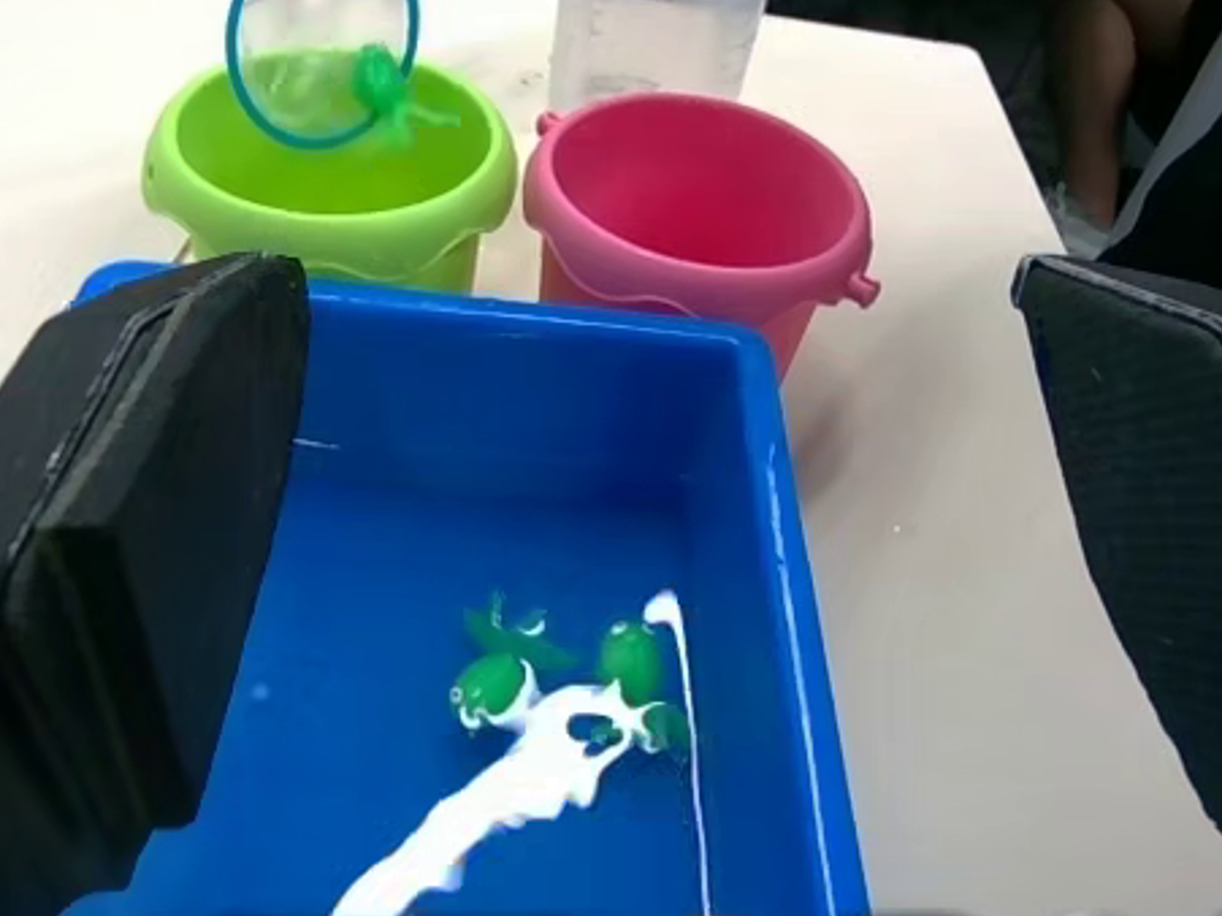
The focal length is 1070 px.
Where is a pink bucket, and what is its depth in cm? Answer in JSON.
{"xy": [689, 207], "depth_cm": 40.6}
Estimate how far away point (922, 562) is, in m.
0.34
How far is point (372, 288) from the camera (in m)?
0.30
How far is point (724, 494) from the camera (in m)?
0.29
